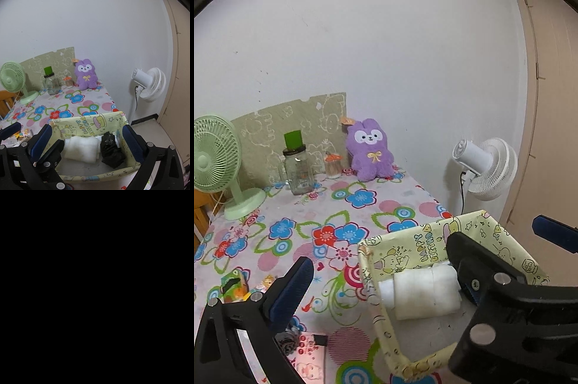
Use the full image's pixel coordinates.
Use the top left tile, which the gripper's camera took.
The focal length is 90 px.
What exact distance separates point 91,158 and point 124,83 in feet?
2.283

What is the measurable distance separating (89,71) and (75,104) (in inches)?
9.38

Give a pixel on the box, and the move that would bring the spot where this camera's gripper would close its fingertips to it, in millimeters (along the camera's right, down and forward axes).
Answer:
(88, 122), offset (-7, 28, 97)

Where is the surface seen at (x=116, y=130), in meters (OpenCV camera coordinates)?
(0.064, 0.104, 0.245)

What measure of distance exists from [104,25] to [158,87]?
567 millimetres

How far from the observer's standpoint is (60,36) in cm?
49.7

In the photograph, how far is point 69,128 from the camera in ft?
0.738

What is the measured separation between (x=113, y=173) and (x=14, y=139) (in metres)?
0.383

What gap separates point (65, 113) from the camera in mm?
380

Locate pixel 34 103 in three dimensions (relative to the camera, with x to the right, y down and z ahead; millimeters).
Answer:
(-385, 50, 481)

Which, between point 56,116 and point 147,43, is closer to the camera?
point 56,116

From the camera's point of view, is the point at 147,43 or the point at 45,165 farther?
the point at 147,43

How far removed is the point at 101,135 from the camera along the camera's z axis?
0.247 m

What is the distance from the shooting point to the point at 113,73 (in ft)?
2.320

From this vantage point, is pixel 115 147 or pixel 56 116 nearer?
pixel 115 147

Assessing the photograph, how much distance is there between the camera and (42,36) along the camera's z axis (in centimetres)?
46.0

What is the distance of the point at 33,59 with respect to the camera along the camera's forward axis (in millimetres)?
526

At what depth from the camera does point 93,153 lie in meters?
0.191
